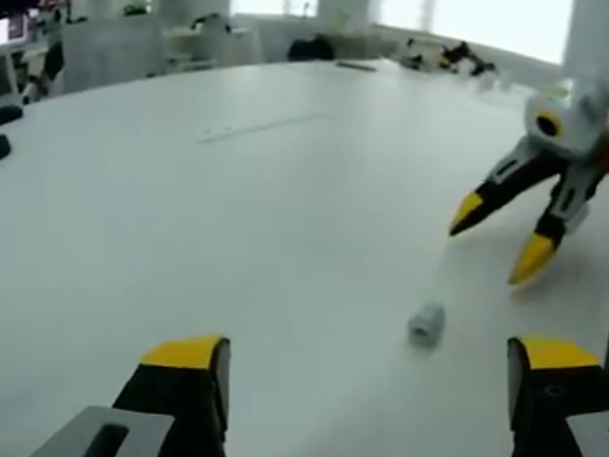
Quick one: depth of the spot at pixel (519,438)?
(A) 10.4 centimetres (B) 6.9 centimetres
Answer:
(B) 6.9 centimetres
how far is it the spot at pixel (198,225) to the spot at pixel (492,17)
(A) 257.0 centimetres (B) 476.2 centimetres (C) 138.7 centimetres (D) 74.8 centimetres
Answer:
(A) 257.0 centimetres
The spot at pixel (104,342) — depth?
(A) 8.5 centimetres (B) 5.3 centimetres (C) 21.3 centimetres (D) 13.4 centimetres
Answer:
(C) 21.3 centimetres
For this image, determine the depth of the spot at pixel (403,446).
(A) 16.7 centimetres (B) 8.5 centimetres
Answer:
(A) 16.7 centimetres
